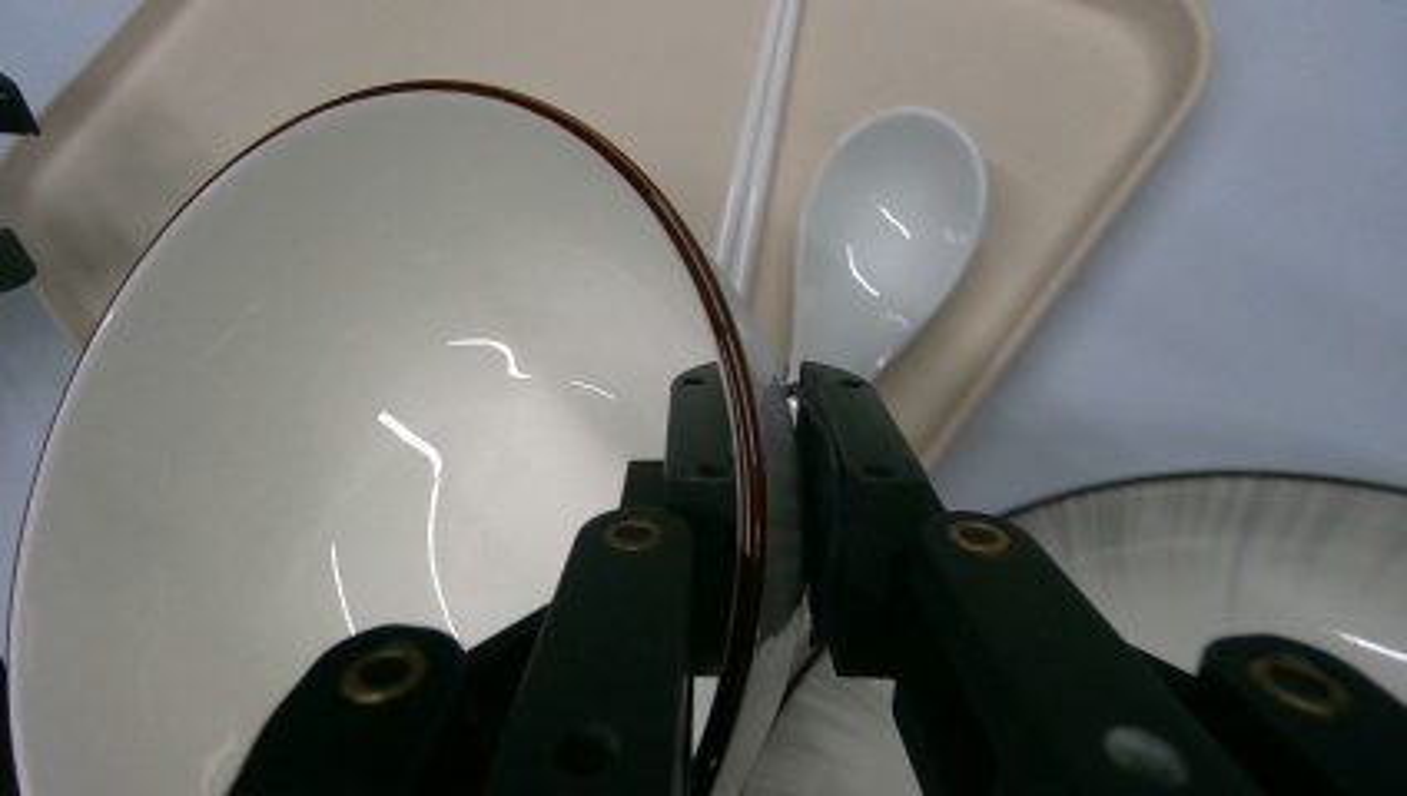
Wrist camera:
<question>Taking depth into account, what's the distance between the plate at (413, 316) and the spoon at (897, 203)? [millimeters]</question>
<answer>About 117 millimeters</answer>
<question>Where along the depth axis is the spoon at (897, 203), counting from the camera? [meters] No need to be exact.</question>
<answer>About 0.17 meters</answer>
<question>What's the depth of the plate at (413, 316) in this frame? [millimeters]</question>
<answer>About 167 millimeters</answer>
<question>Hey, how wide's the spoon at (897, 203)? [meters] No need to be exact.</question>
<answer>About 0.04 meters</answer>
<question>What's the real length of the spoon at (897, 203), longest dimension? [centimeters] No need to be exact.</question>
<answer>About 6 centimeters</answer>
